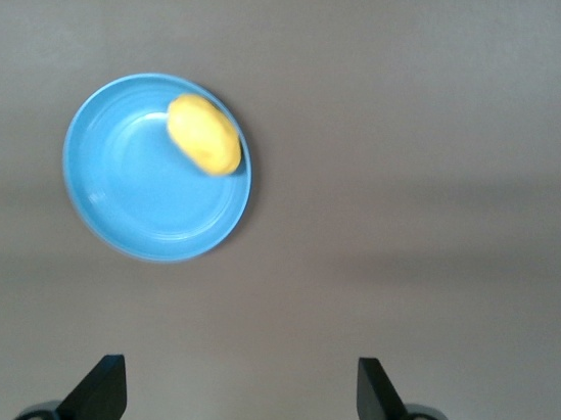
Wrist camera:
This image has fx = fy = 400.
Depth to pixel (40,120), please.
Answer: Somewhere near 42.8 cm.
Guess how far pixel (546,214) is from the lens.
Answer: I'd say 43.7 cm.
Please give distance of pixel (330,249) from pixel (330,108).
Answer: Around 15.6 cm.
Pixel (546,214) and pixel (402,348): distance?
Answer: That's roughly 22.3 cm.
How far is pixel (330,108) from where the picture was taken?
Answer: Estimated at 41.7 cm.
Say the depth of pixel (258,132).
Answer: It's roughly 42.5 cm from the lens.
